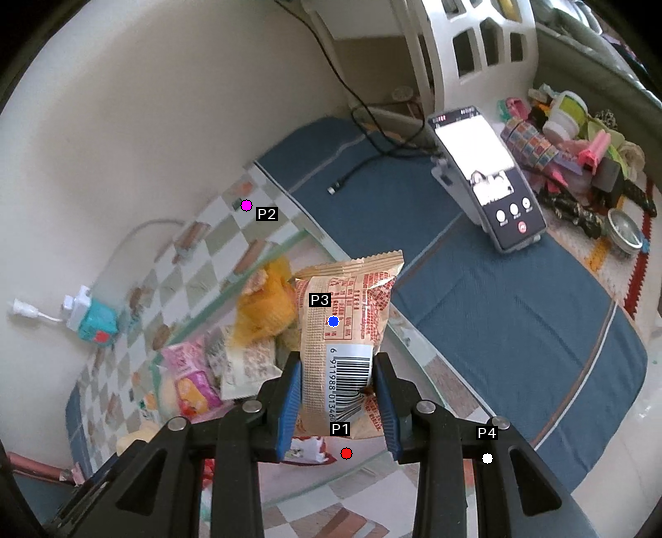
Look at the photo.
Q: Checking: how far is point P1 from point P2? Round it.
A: 0.38 m.
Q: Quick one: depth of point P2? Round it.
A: 0.39 m.
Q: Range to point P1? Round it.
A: 0.20 m.
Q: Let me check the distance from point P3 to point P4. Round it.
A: 0.08 m.
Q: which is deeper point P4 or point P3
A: Point P3.
